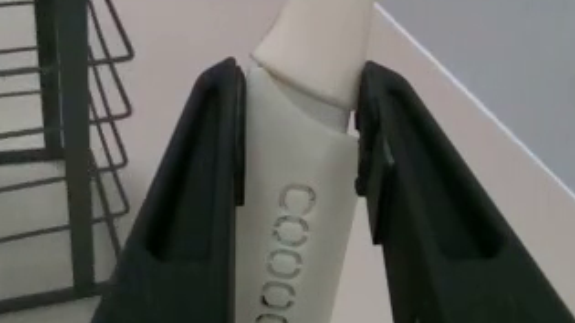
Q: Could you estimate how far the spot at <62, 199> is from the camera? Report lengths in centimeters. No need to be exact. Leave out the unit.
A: 34
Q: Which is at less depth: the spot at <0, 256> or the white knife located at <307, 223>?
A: white knife located at <307, 223>
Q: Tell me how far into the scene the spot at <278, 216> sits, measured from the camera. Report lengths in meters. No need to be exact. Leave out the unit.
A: 0.12
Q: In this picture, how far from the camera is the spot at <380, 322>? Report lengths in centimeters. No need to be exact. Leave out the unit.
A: 34
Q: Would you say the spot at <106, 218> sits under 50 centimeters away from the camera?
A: Yes
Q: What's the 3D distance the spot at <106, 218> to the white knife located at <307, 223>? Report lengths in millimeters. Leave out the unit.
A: 241
